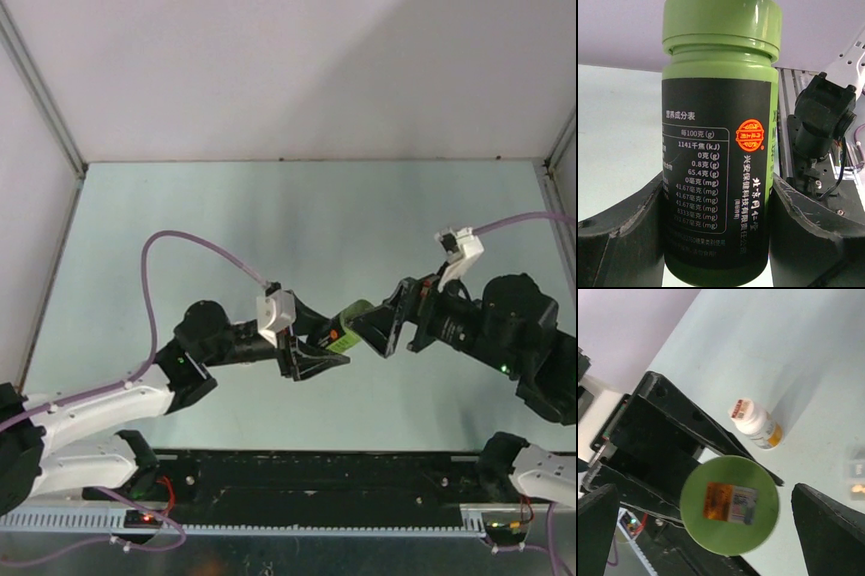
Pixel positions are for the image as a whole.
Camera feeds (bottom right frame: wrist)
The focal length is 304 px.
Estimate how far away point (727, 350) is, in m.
0.642
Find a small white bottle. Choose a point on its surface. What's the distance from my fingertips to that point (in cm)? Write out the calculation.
Where the fingertips would meet: at (705, 489), depth: about 14.9 cm
Small white bottle: at (756, 423), depth: about 43.7 cm
Ahead = object depth - fingertip depth = 43.7 - 14.9 = 28.8 cm
Right of the fingertips: about 7.3 cm
Down from the fingertips: about -6.1 cm
Distance = sqrt(ahead^2 + right^2 + down^2) = sqrt(28.8^2 + 7.3^2 + (-6.1)^2) = 30.3 cm
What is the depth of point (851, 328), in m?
0.497
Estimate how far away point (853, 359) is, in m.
0.477
